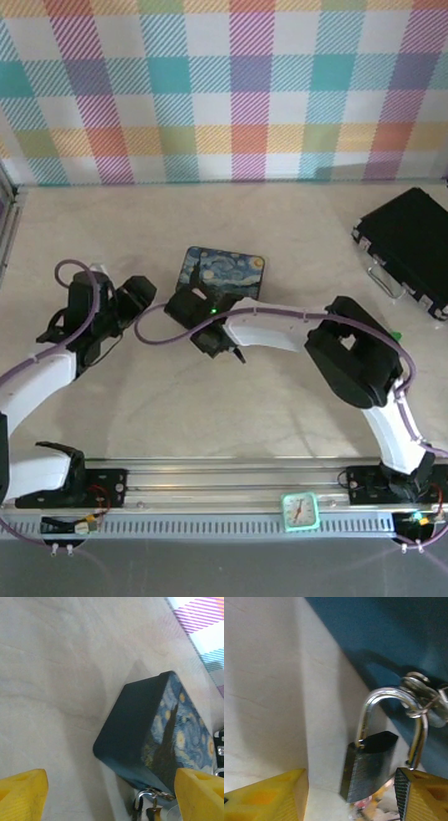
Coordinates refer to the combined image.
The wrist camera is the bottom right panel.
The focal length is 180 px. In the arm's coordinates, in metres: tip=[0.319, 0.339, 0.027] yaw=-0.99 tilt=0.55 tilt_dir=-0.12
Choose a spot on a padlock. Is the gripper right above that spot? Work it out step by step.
Padlock: pixel (367, 773)
Going straight down, the gripper lands at: (352, 778)
Error right in the picture ~ 0.003 m
Error up in the picture ~ 0.005 m
Picture right, in the arm's axes = (cos(yaw), sin(yaw)) = (cos(-0.99), sin(-0.99)) = (0.549, -0.836)
Picture up, in the arm's axes = (-sin(yaw), cos(yaw)) = (0.836, 0.549)
Move = error right * picture right + error up * picture up = 0.003 * (0.549, -0.836) + 0.005 * (0.836, 0.549) = (0.006, 0.000) m
New position = tip + move = (0.319, 0.339) + (0.006, 0.000) = (0.325, 0.339) m
Length of the move = sqrt(0.006**2 + 0.000**2) = 0.006 m
Lined up (within 0.02 m)? 0.006 < 0.02, so yes
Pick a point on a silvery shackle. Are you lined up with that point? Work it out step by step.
Silvery shackle: pixel (388, 692)
Going straight down, the gripper lands at: (352, 778)
Error right in the picture ~ 0.005 m
Error up in the picture ~ 0.042 m
Picture right, in the arm's axes = (cos(yaw), sin(yaw)) = (cos(-0.99), sin(-0.99)) = (0.549, -0.836)
Picture up, in the arm's axes = (-sin(yaw), cos(yaw)) = (0.836, 0.549)
Move = error right * picture right + error up * picture up = 0.005 * (0.549, -0.836) + 0.042 * (0.836, 0.549) = (0.038, 0.019) m
New position = tip + move = (0.319, 0.339) + (0.038, 0.019) = (0.357, 0.358) m
Length of the move = sqrt(0.038**2 + 0.019**2) = 0.042 m
Lined up (within 0.02 m)? 0.042 >= 0.02, so no
